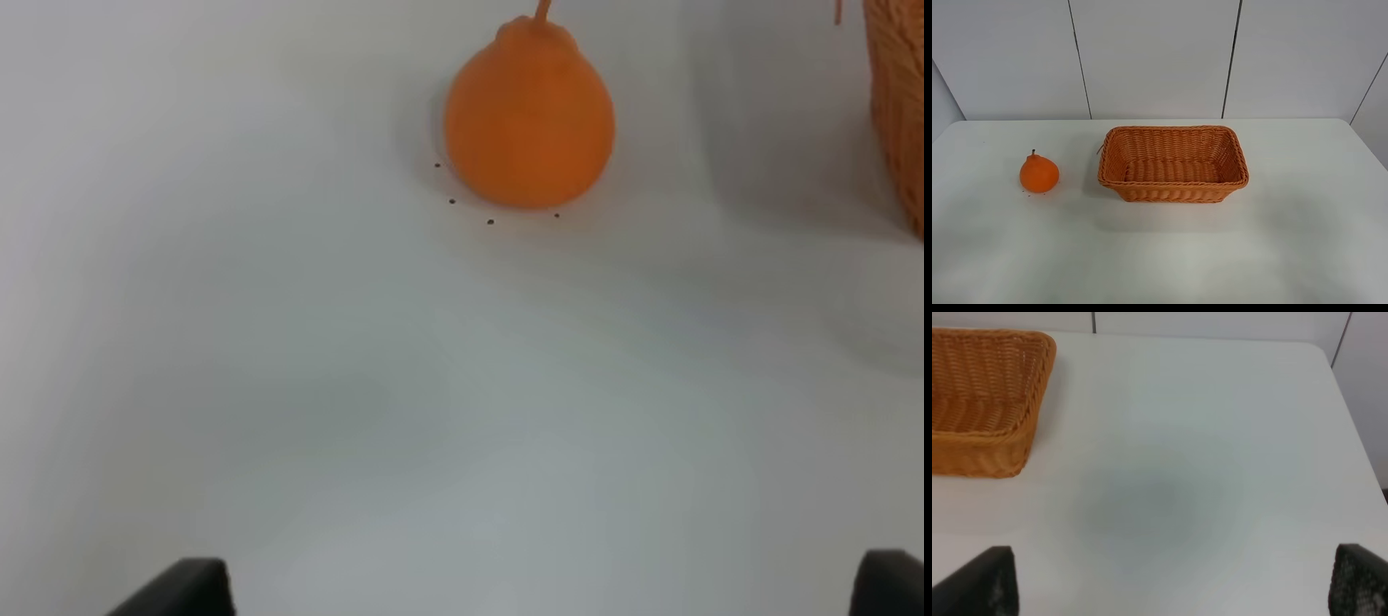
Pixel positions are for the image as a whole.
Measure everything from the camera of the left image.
[request] What's the tool-frame vertical offset between the gripper's line and the orange at pixel [529, 126], in centimetres?
[reply] up: 4.0
[request] Question for the scene: gripper goes 59 centimetres ahead in its facing direction — is the orange at pixel [529, 126] still beyond it? Reply YES or NO.
[reply] NO
